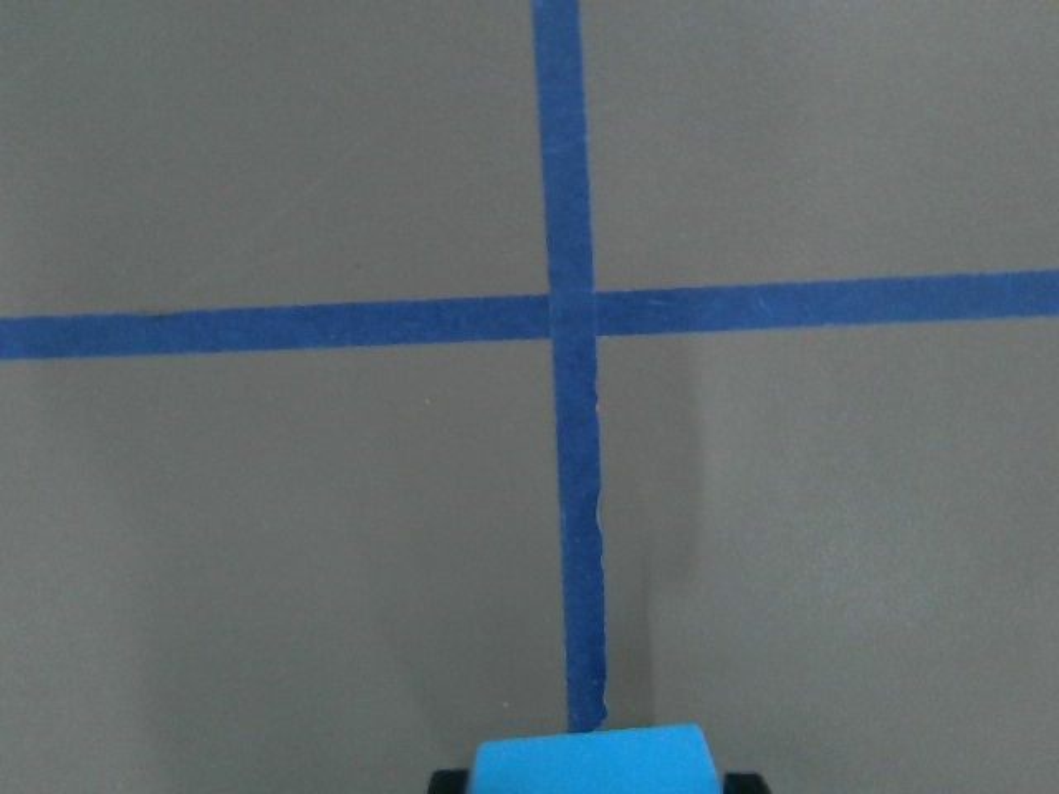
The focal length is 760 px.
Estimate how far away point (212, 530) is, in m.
0.19
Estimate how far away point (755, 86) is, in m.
0.16
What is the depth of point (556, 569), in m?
0.18
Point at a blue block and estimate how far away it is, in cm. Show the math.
Pixel: (641, 760)
Endpoints: (477, 759), (710, 759)
Size in pixels = 710 - 477 = 233 px
Real size ≈ 4.5 cm
Depth = focal length * real size / size in pixels = 760 * 4.5 / 233 = 14.7 cm
